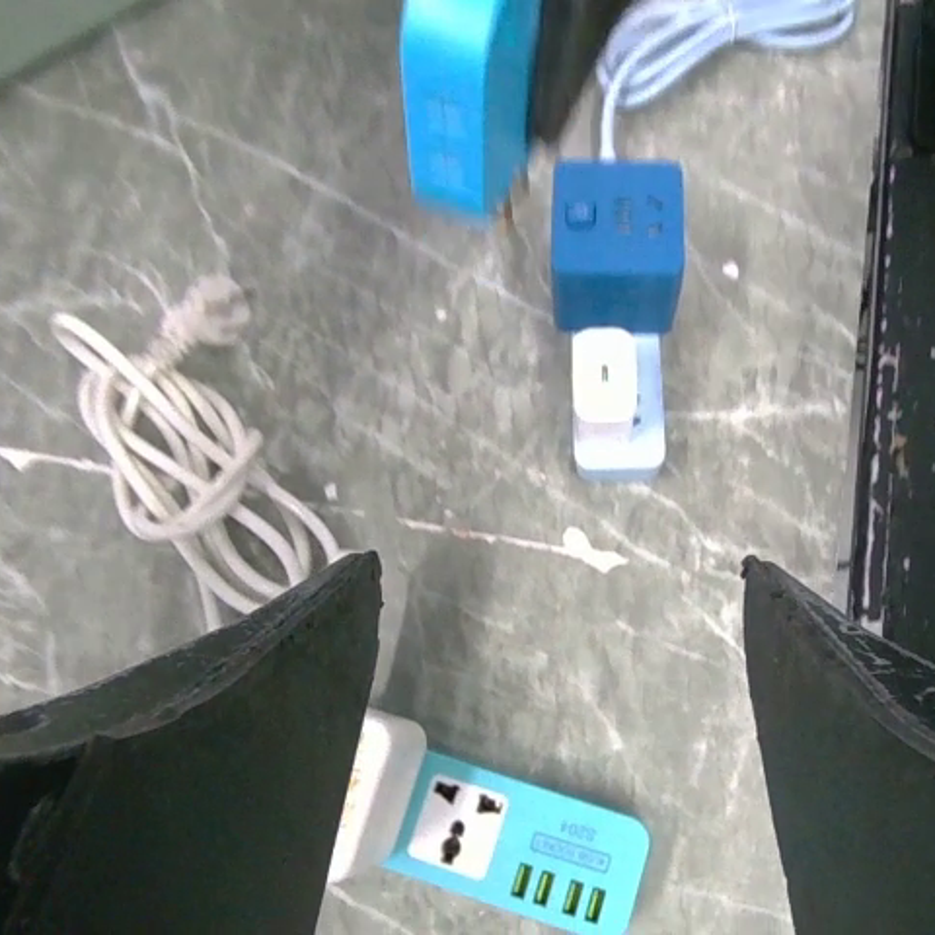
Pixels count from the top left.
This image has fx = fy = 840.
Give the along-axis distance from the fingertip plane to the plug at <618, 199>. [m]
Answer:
Estimated 0.253 meters.
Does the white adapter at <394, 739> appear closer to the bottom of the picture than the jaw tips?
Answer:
Yes.
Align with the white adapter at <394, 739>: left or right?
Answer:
Left, no doubt.
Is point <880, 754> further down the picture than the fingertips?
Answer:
Yes.
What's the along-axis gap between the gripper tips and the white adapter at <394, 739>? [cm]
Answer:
Something like 3.6 centimeters.
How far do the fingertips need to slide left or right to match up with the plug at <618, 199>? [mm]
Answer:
Probably 14 millimeters right.
